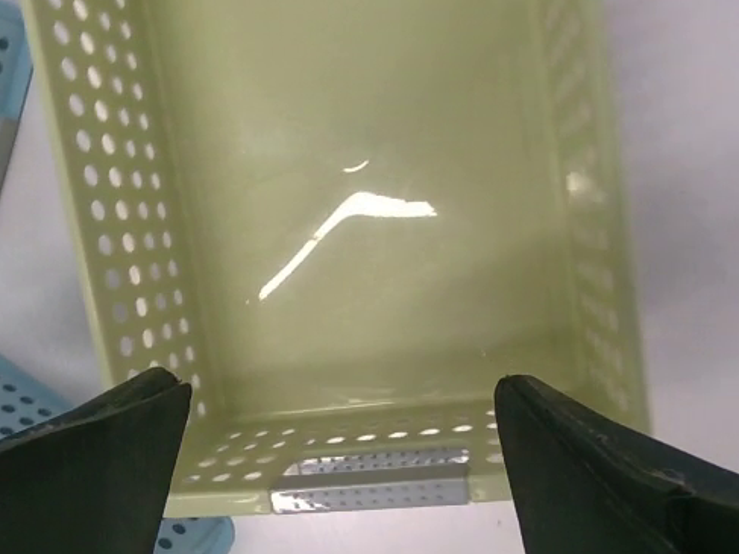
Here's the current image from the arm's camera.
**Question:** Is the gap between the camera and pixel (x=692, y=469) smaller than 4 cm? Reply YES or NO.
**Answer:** NO

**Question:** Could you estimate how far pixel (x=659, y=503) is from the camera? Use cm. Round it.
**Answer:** It's about 7 cm away.

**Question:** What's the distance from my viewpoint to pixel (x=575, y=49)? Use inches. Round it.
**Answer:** The depth is 10 in.

